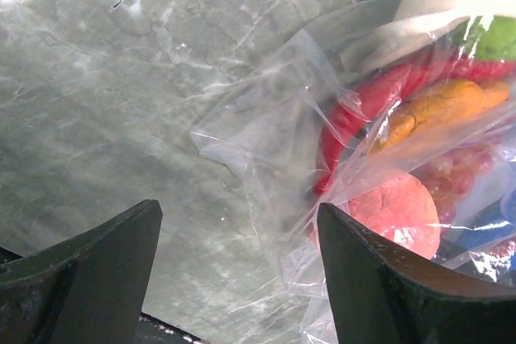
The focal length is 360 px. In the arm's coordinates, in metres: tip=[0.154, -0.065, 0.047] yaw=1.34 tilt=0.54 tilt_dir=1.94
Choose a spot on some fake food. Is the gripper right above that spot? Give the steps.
Fake food: pixel (440, 106)
Where the gripper would land: (201, 154)
Error right in the picture ≈ 0.129 m
Error up in the picture ≈ 0.016 m
Picture right, in the arm's axes = (cos(yaw), sin(yaw)) = (cos(1.34), sin(1.34)) = (0.229, 0.973)
Picture up, in the arm's axes = (-sin(yaw), cos(yaw)) = (-0.973, 0.229)
Move = error right × picture right + error up × picture up = 0.129 × (0.229, 0.973) + 0.016 × (-0.973, 0.229) = (0.014, 0.129) m
Target = tip + move = (0.154, -0.065) + (0.014, 0.129) = (0.168, 0.064) m
Distance to move = √(0.014² + 0.129²) = 0.130 m
Lined up (within 0.02 m)? 0.130 ≥ 0.02, so no
